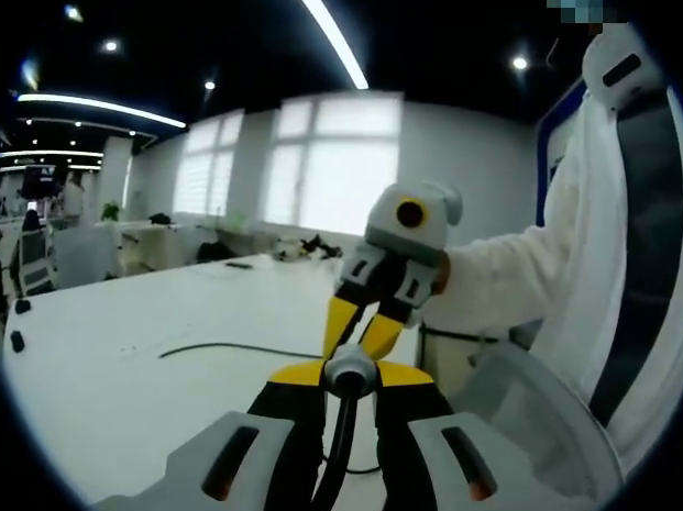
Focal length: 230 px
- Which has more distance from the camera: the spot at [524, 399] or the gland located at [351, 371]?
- That would be the spot at [524, 399].
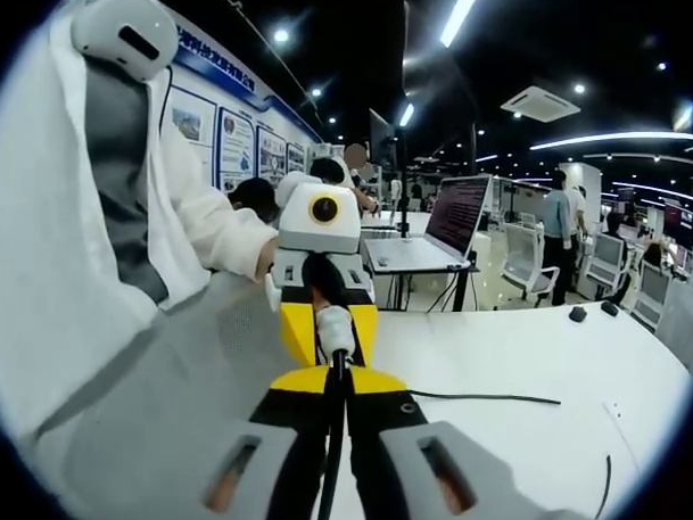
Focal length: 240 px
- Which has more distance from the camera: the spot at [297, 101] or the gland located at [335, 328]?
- That would be the spot at [297, 101].
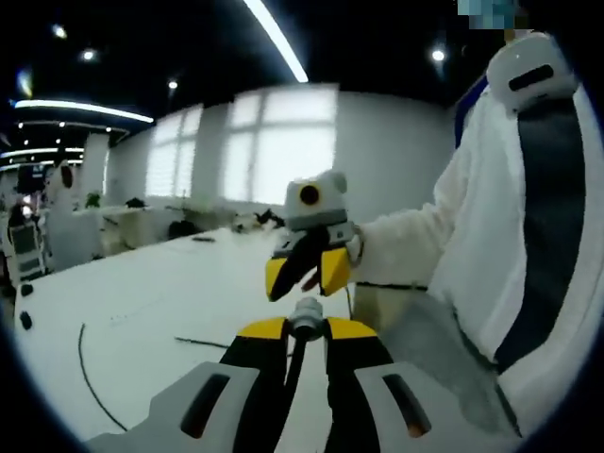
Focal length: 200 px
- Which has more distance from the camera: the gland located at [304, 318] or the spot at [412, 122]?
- That would be the spot at [412, 122].
